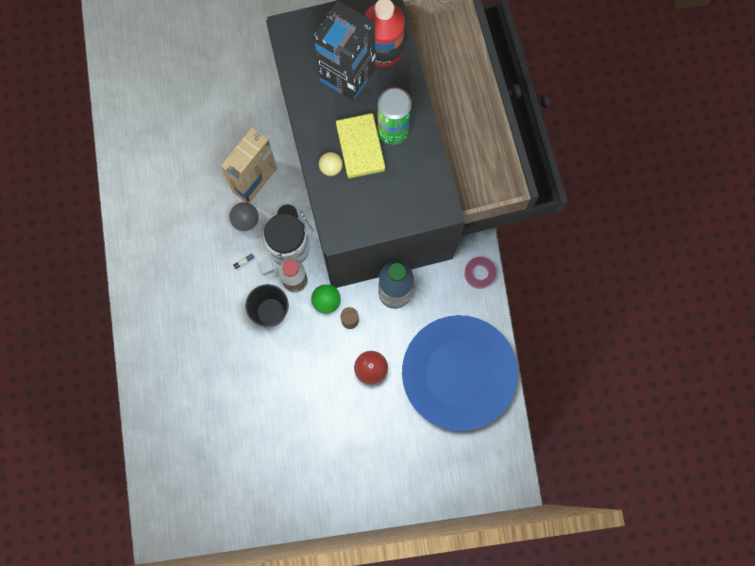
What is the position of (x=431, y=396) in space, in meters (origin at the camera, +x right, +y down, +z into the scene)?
(0.103, 0.215, 1.984)

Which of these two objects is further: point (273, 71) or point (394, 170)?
point (273, 71)

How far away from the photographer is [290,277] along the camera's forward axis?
6.325 ft

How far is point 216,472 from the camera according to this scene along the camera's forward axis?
1.962 metres

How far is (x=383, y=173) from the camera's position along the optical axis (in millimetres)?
1778

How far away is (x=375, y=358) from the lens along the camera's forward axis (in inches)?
76.63

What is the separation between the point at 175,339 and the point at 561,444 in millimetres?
1220

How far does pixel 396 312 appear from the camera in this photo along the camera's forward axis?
79.58 inches

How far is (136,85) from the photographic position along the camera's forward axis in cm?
211.0

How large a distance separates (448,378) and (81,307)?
1.289m

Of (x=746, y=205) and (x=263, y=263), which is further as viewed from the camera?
(x=746, y=205)

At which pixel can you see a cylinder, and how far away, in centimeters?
[349,318], 196.3 centimeters

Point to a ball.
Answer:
(330,163)

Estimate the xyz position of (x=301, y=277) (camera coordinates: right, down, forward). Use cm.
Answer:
(-14.1, -1.0, 194.3)

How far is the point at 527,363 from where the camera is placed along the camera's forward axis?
283.6 centimetres

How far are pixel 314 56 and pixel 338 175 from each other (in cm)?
22.0

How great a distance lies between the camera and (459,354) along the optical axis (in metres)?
2.002

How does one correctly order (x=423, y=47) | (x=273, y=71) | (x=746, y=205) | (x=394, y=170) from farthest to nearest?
1. (x=746, y=205)
2. (x=273, y=71)
3. (x=423, y=47)
4. (x=394, y=170)

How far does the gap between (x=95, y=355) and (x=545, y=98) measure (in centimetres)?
149.8
